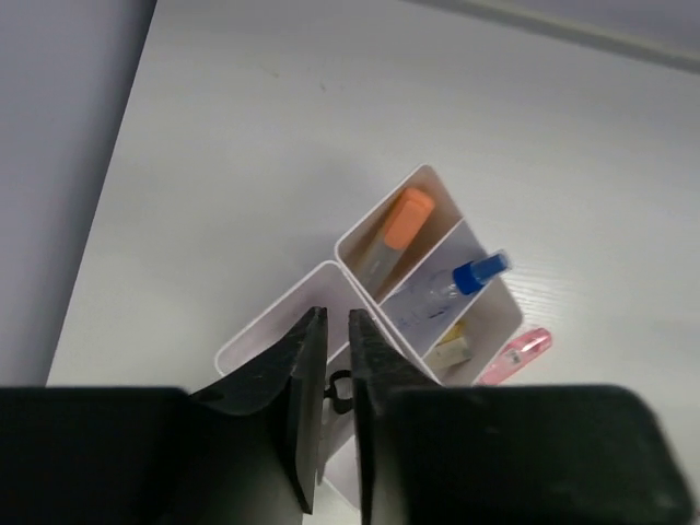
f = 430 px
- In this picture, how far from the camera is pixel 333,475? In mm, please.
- About 312 mm.
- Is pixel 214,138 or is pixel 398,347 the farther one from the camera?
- Pixel 214,138.
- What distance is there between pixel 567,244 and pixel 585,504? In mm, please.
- About 469 mm.
